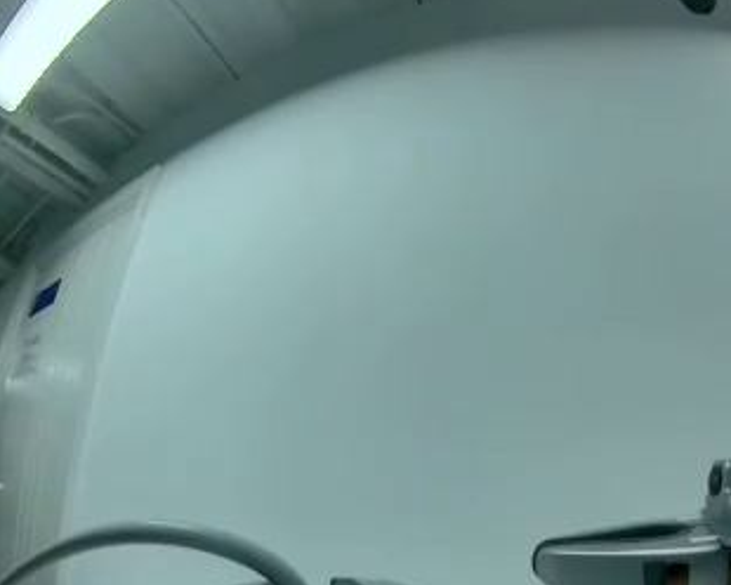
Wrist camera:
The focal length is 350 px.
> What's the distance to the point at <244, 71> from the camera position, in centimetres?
roughly 128.1 cm
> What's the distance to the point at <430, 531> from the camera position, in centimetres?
roughly 37.1 cm
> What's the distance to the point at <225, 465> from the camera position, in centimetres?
roughly 50.4 cm
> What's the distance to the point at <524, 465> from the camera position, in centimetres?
roughly 38.4 cm
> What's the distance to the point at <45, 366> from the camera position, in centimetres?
roughly 92.4 cm
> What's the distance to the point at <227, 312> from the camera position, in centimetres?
roughly 67.6 cm
